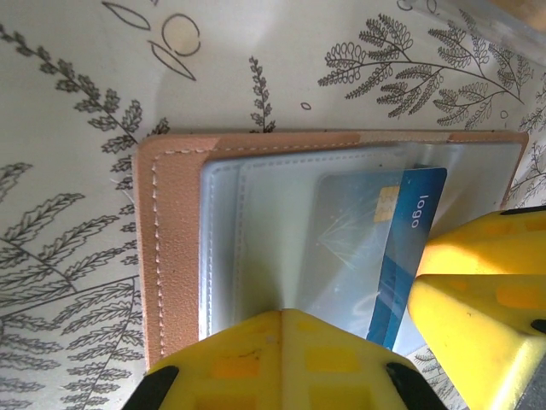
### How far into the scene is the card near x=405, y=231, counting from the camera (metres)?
0.113 m

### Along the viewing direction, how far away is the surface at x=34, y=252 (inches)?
2.5 in

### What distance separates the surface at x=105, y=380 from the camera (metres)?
0.083 m

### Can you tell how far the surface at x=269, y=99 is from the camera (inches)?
3.1 in

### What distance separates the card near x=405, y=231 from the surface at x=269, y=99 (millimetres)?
67 mm

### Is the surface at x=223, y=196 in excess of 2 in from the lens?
Yes

